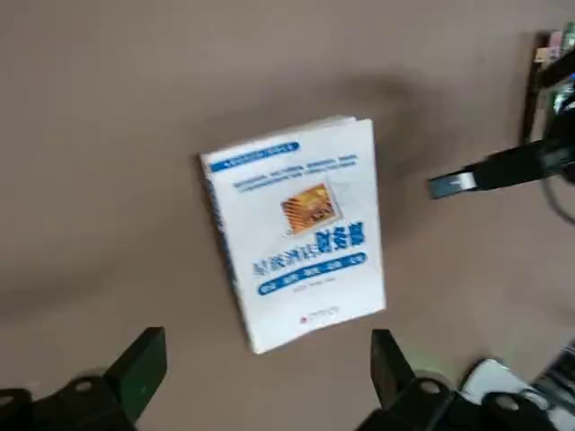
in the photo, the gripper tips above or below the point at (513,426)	above
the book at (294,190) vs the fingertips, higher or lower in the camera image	higher
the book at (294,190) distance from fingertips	0.216 m
